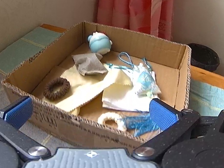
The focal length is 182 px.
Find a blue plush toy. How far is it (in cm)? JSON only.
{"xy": [99, 42], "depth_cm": 38.1}
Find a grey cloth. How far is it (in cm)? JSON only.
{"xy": [89, 64], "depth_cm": 32.9}
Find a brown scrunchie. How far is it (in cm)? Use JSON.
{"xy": [57, 88], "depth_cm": 31.2}
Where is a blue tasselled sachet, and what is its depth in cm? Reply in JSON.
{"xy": [144, 82], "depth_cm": 29.5}
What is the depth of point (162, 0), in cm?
82.6
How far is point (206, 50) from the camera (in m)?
1.025
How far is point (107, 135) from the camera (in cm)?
19.0
